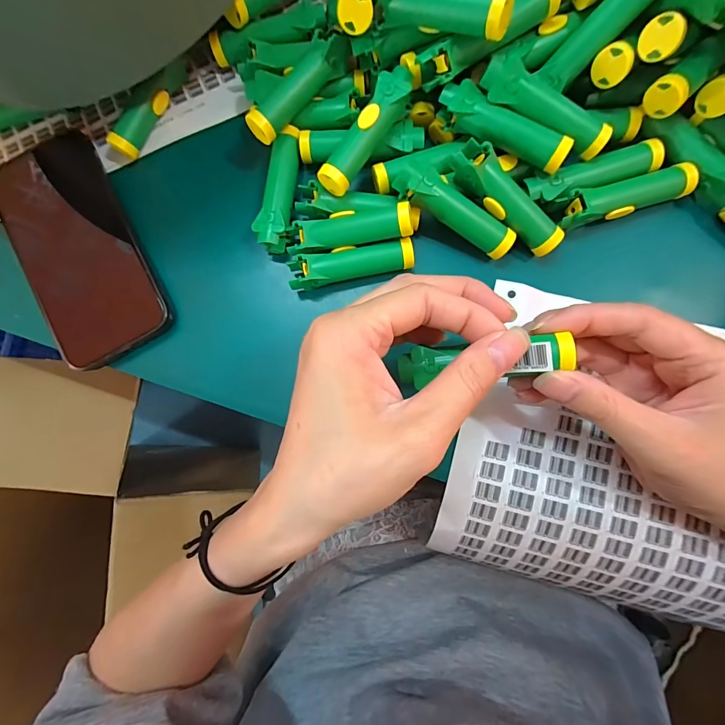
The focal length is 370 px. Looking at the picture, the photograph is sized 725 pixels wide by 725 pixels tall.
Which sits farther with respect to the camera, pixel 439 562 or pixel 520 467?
pixel 439 562

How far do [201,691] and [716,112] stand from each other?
46.2 centimetres

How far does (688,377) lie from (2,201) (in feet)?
1.419

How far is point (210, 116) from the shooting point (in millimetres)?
266

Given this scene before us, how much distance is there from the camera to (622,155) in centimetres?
22.3

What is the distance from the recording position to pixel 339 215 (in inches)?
9.09

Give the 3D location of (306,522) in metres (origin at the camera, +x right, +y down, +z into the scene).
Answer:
(-0.021, 0.061, 0.140)

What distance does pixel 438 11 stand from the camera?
0.201m

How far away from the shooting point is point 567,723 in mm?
260

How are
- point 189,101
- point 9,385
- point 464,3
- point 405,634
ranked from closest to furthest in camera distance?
point 464,3 → point 189,101 → point 405,634 → point 9,385

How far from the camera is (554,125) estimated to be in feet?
0.691

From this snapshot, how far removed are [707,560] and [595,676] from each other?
0.555ft

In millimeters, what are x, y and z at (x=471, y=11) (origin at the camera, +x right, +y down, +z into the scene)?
(59, -191, 199)

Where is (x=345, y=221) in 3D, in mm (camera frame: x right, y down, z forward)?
(-11, -89, 232)

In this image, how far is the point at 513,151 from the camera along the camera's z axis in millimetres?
220

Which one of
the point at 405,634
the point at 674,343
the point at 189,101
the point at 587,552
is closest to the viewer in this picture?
the point at 674,343

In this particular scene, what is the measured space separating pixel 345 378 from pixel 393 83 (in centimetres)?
19.3

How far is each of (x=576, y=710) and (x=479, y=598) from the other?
0.294ft

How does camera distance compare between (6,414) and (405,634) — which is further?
(6,414)

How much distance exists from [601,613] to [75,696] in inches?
15.71

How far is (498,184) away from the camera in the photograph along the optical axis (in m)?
0.216

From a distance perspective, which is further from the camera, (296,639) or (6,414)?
(6,414)

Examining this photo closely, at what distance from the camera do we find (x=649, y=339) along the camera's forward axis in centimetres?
16.4
